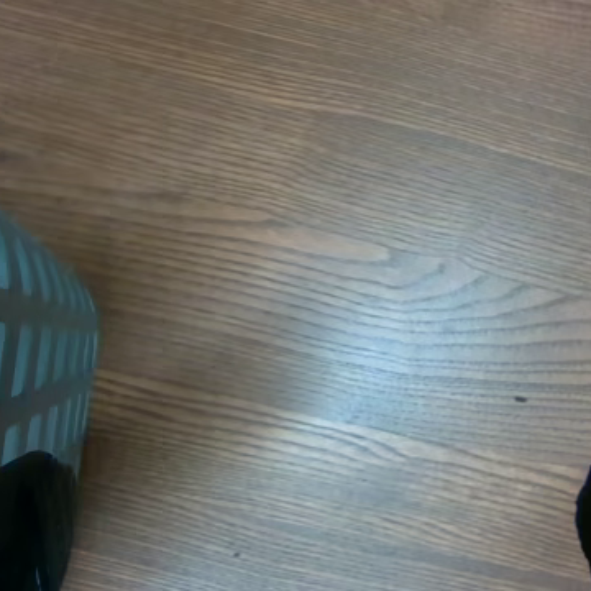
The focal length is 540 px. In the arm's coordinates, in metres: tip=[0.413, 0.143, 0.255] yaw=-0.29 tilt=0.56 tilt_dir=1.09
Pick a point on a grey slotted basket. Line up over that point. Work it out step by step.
Grey slotted basket: pixel (4, 384)
Going straight down, the gripper lands at: (273, 386)
Gap right in the picture ≈ -0.097 m
Gap up in the picture ≈ 0.012 m
Picture right, in the arm's axes = (cos(yaw), sin(yaw)) = (cos(-0.29), sin(-0.29)) = (0.958, -0.286)
Picture up, in the arm's axes = (-sin(yaw), cos(yaw)) = (0.286, 0.958)
Move = gap right × picture right + gap up × picture up = -0.097 × (0.958, -0.286) + 0.012 × (0.286, 0.958) = (-0.089, 0.039) m
New position = tip + move = (0.413, 0.143) + (-0.089, 0.039) = (0.324, 0.182) m
Distance to move = √((-0.089)² + 0.039²) = 0.097 m
Already lined up (within 0.02 m)? 0.097 ≥ 0.02, so no
